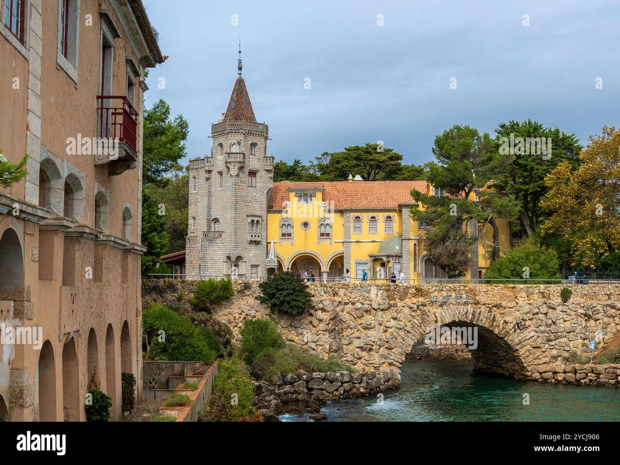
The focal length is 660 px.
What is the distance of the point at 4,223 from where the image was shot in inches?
375

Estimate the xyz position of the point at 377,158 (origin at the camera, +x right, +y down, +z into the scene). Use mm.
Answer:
(7152, -7849, 70271)

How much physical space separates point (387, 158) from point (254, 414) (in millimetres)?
50975

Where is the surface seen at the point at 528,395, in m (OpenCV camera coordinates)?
(10.62, 7.92, 32.19)

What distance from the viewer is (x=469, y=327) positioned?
41092mm

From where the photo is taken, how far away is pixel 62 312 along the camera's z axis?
40.0ft

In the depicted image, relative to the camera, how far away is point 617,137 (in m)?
41.7

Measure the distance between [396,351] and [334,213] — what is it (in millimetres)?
21716

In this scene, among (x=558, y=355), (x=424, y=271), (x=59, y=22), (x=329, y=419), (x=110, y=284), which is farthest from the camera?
(x=424, y=271)

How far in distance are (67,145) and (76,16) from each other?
271 centimetres

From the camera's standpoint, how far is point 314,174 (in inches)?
2852

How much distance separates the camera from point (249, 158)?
174 feet

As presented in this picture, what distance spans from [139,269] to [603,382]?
26529 mm

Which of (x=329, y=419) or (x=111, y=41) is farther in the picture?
(x=329, y=419)

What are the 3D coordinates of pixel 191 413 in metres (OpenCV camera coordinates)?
(-2.88, 4.38, 16.02)

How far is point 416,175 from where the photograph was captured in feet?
225

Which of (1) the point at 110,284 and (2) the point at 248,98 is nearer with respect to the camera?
(1) the point at 110,284

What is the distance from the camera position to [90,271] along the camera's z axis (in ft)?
46.9

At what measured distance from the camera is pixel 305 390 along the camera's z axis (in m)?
30.8

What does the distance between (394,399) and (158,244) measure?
613 inches

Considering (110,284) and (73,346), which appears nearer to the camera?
(73,346)

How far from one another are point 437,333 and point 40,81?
29.8 metres

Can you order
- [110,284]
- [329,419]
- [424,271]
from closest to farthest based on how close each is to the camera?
[110,284] < [329,419] < [424,271]
